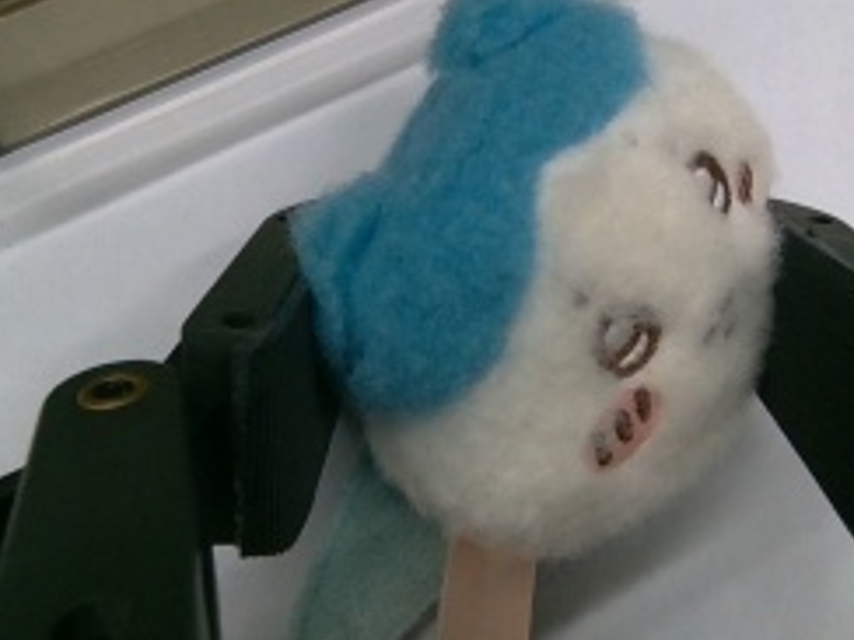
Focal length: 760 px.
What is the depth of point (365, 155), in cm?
11.7
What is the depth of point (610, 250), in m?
0.071
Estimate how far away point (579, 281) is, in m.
0.071
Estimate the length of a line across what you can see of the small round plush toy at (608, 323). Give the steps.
Actual size ≈ 5.2 cm
Edge pixels: (316, 323), (771, 323)
Apparent size = 771 − 316 = 455 px
